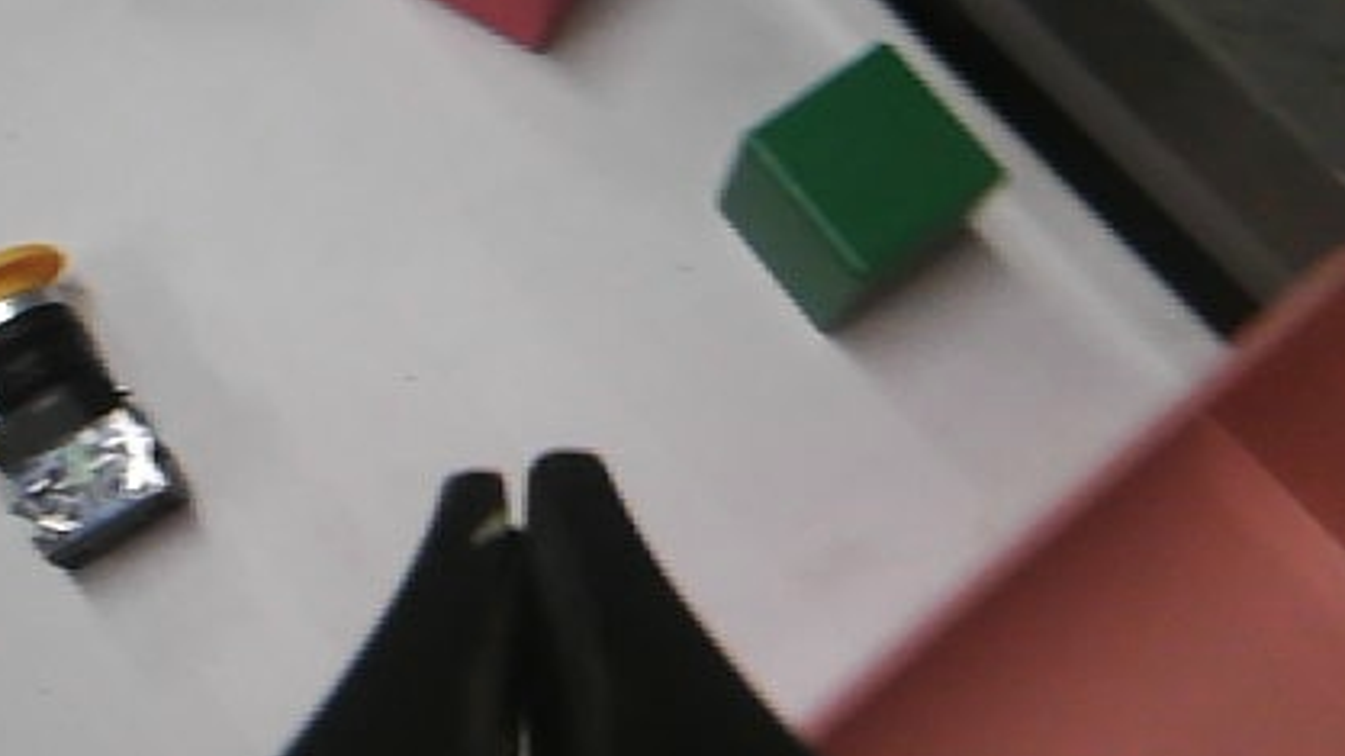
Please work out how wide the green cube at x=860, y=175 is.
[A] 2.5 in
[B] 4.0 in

[A]

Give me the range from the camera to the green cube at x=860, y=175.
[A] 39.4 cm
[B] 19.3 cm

[A]

